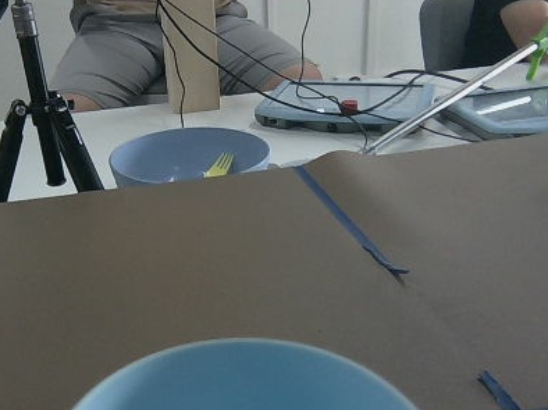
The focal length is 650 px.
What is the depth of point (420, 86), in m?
1.198
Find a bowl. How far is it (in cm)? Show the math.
Pixel: (175, 154)
Opposite edges: (110, 163), (266, 143)
Apparent size = sqrt((266 - 110)**2 + (163 - 143)**2) = 157 px
Actual size ~ 19.3 cm
Depth = focal length * actual size / apparent size = 650 * 19.3 / 157 = 79.9 cm
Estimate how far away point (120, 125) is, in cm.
121.6
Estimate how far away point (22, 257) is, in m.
0.558
